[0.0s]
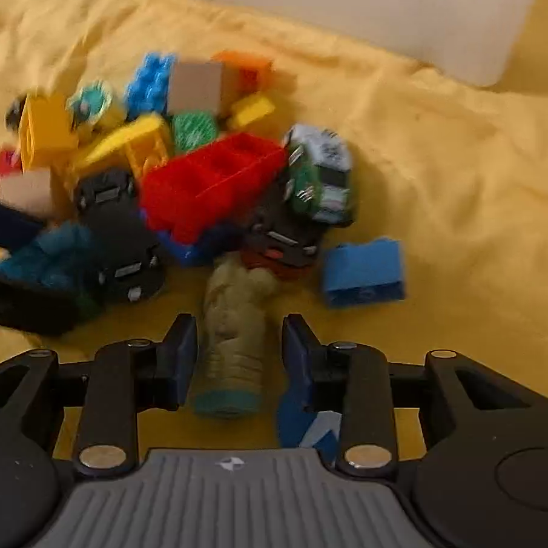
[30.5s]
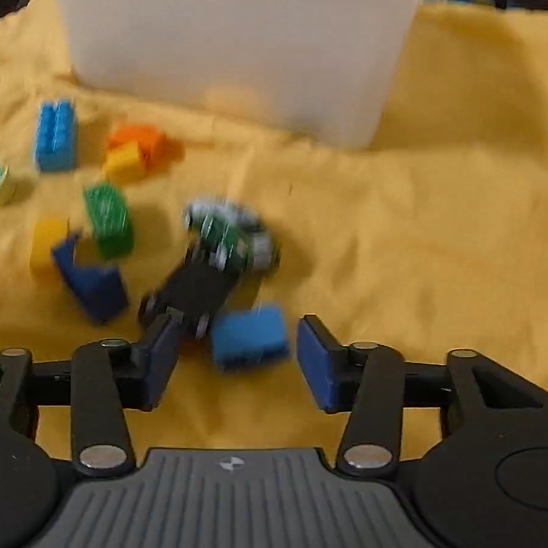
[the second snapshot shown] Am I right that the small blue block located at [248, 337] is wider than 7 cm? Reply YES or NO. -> NO
